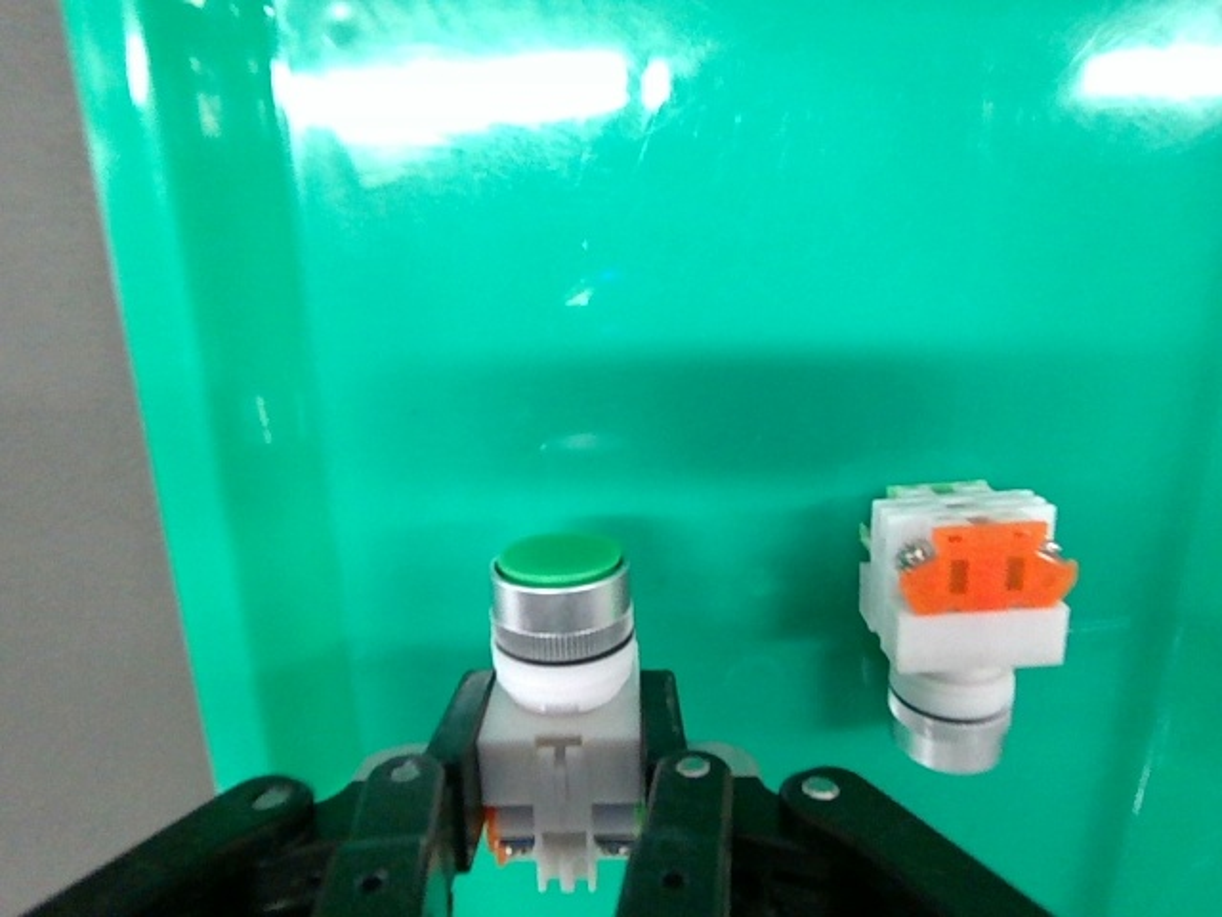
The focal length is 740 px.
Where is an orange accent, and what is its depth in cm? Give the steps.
Location: (990, 564)
Opposite edges: (901, 571), (1076, 562)
Size in pixels = √((1076 - 901)² + (571 - 562)²) = 175 px
Actual size ≈ 3.7 cm
Depth = focal length · actual size / size in pixels = 740 · 3.7 / 175 = 15.6 cm
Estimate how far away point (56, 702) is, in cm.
20.3
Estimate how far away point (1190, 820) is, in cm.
18.8
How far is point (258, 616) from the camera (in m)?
0.170
